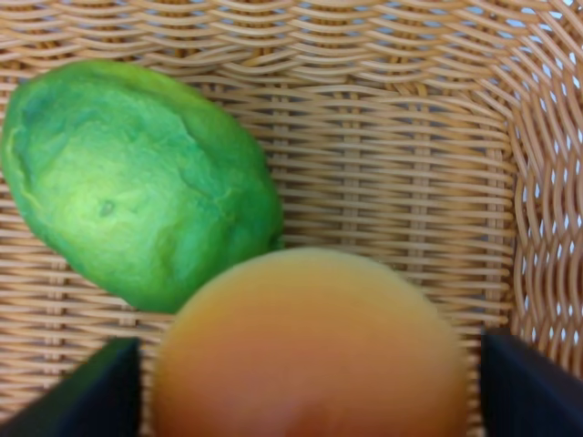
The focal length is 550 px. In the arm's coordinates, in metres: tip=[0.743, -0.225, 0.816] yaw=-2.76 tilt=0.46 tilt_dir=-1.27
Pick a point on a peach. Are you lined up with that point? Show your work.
Peach: at (310, 356)
Going straight down, the gripper lands at: (311, 363)
Error right in the picture: about -0.002 m
Error up in the picture: about 0.007 m
Picture right, in the arm's axes = (cos(yaw), sin(yaw)) = (cos(-2.76), sin(-2.76)) = (-0.928, -0.372)
Picture up, in the arm's axes = (-sin(yaw), cos(yaw)) = (0.372, -0.928)
Move = error right * picture right + error up * picture up = -0.002 * (-0.928, -0.372) + 0.007 * (0.372, -0.928) = (0.004, -0.006) m
New position = tip + move = (0.743, -0.225) + (0.004, -0.006) = (0.747, -0.231) m
Distance to move = sqrt(0.004^2 + (-0.006)^2) = 0.007 m
Lined up (within 0.02 m)? 0.007 < 0.02, so yes
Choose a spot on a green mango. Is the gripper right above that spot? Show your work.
Green mango: at (138, 182)
Going straight down, the gripper lands at: (311, 363)
Error right in the picture: about -0.041 m
Error up in the picture: about 0.041 m
Picture right, in the arm's axes = (cos(yaw), sin(yaw)) = (cos(-2.76), sin(-2.76)) = (-0.928, -0.372)
Picture up, in the arm's axes = (-sin(yaw), cos(yaw)) = (0.372, -0.928)
Move = error right * picture right + error up * picture up = -0.041 * (-0.928, -0.372) + 0.041 * (0.372, -0.928) = (0.053, -0.023) m
New position = tip + move = (0.743, -0.225) + (0.053, -0.023) = (0.796, -0.248) m
Distance to move = sqrt(0.053^2 + (-0.023)^2) = 0.058 m
Lined up (within 0.02 m)? 0.058 >= 0.02, so no
